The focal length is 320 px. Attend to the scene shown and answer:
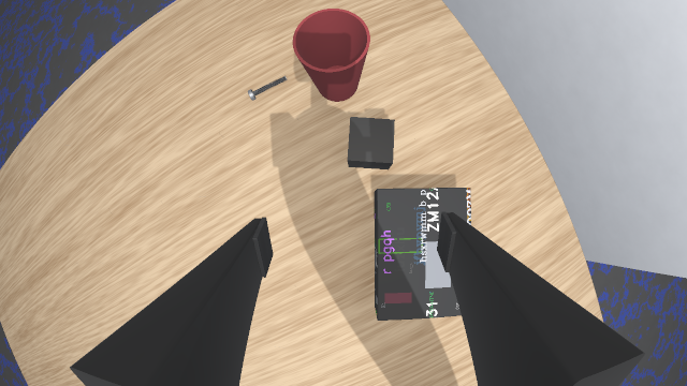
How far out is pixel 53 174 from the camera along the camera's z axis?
41.5cm

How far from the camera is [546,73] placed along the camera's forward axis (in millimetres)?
615

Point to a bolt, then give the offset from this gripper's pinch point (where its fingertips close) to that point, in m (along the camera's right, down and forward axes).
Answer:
(265,88), offset (-0.107, -0.154, 0.274)

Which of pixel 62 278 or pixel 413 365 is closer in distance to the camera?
pixel 413 365

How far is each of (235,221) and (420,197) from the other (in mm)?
232

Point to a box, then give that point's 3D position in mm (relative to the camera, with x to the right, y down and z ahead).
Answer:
(414, 252), at (76, 63, 326)

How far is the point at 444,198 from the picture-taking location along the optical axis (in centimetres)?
32.8

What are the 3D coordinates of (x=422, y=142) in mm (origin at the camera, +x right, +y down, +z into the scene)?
(100, -65, 390)

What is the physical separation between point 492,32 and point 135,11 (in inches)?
70.43

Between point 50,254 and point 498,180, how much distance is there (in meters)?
0.76

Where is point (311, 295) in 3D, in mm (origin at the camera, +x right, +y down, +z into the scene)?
(-40, 129, 383)

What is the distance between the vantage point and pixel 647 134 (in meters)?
0.40

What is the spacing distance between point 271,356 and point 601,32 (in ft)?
2.55

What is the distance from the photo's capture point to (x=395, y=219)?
0.33 metres

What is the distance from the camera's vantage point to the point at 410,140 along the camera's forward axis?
1.283ft

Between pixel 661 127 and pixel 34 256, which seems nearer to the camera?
pixel 661 127

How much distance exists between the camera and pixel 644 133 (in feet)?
1.33

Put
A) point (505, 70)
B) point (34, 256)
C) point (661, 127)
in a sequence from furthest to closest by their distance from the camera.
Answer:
point (505, 70)
point (34, 256)
point (661, 127)

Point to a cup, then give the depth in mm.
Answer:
[333,49], 361 mm

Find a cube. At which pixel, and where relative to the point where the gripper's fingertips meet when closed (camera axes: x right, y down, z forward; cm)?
(370, 143), offset (2.6, -7.0, 22.2)

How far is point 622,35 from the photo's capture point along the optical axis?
356 mm
